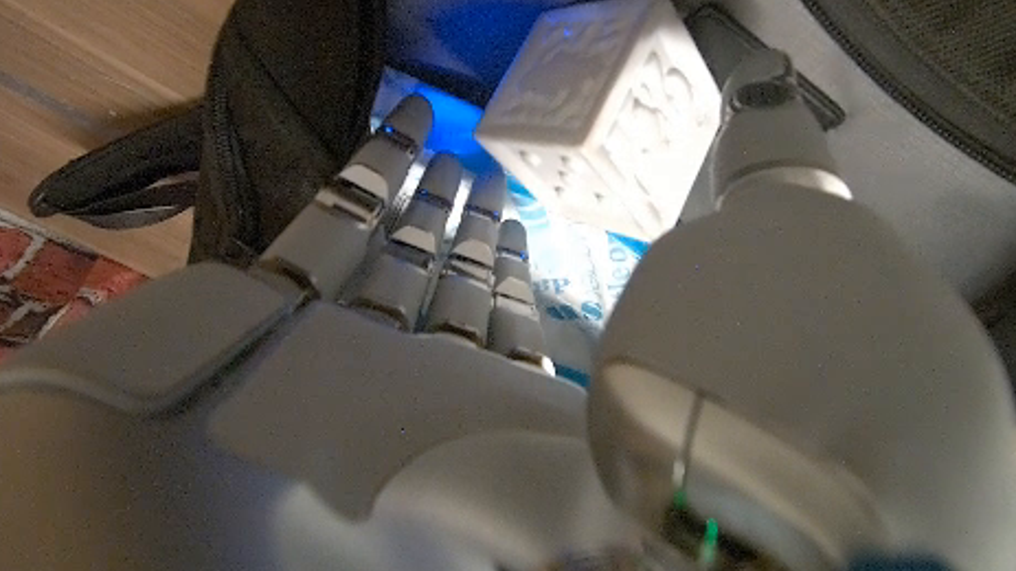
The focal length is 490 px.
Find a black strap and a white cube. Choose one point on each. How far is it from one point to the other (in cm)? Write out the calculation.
Black strap: pixel (123, 187), depth ≈ 35.9 cm
White cube: pixel (602, 117), depth ≈ 12.9 cm
Gap across the image ≈ 31.3 cm
Depth gap = 35.9 − 12.9 = 23.0 cm
Distance = √(gap across the image² + depth gap²) = √(31.3² + 23.0²) = 38.8 cm
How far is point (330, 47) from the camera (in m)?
0.15
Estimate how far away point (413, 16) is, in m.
0.18
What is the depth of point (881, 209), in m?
0.17
